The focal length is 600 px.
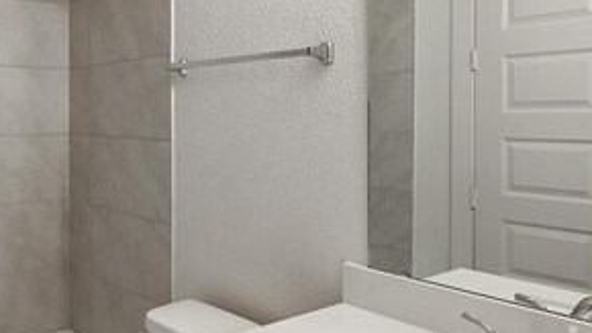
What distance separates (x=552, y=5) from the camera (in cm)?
117

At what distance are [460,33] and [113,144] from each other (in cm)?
132

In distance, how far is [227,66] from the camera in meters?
1.74

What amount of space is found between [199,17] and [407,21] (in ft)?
2.30

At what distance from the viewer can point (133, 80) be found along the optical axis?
2056mm

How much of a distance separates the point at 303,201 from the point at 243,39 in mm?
488

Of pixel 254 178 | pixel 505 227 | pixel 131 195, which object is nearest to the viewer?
pixel 505 227

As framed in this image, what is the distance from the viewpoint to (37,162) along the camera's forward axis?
228 centimetres

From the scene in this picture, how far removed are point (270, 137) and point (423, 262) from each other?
511mm

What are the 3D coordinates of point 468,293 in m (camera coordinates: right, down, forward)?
(0.32, 0.25, 1.28)

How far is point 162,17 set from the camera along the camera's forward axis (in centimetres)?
193

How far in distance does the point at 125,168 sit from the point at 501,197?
4.29 feet

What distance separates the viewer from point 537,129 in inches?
47.7

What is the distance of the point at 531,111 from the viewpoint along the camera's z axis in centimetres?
121

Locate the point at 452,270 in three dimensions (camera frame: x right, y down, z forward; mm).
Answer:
(302, 214, 1322)

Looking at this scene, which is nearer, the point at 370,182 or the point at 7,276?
the point at 370,182

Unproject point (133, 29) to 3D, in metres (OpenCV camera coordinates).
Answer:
(-0.57, -0.48, 2.05)

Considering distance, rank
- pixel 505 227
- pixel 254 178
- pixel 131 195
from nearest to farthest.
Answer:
1. pixel 505 227
2. pixel 254 178
3. pixel 131 195

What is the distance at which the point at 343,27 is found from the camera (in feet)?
4.81

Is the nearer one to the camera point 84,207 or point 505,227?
point 505,227

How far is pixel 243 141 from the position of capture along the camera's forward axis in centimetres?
171

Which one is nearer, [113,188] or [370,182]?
[370,182]

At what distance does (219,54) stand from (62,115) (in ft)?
3.11
